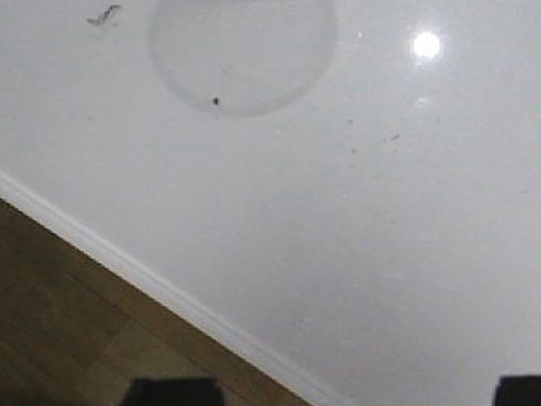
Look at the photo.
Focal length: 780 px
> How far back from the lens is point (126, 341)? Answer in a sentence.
I'd estimate 117.3 cm.
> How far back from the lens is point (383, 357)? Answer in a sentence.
I'd estimate 32.9 cm.
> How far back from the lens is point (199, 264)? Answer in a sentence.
I'd estimate 35.2 cm.
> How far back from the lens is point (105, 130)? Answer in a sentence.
I'd estimate 38.0 cm.
